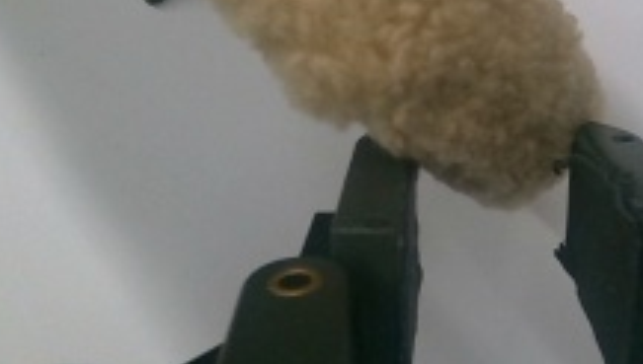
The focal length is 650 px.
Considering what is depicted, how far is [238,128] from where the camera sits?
191 mm

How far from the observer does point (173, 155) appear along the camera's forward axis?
0.634 ft

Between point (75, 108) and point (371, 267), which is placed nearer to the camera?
point (371, 267)

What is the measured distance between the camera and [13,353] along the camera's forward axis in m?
0.186

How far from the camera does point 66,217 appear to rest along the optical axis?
19.5cm

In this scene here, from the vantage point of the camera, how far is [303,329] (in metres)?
0.065

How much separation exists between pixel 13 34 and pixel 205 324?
0.373ft

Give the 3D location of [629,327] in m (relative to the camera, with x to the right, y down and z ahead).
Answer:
(0.036, 0.017, 0.071)

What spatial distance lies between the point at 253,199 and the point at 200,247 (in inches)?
0.73

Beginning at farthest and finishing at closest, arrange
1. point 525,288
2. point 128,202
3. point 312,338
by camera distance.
point 128,202
point 525,288
point 312,338

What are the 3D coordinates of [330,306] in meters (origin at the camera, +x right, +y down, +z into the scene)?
(0.001, 0.013, 0.068)

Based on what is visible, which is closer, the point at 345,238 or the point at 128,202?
the point at 345,238

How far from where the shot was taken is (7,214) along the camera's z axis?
0.199m

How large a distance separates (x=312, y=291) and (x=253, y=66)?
0.443ft

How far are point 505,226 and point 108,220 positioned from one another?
109mm

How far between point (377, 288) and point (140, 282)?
12.3cm

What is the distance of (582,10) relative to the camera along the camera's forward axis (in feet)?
0.586

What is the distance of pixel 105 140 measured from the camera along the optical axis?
7.85 inches

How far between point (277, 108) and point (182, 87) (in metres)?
0.030

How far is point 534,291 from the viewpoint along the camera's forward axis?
0.525 ft

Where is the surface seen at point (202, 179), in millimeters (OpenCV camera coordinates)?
(-32, -1, 189)

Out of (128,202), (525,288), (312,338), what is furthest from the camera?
(128,202)

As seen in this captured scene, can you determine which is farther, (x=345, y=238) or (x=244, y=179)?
(x=244, y=179)
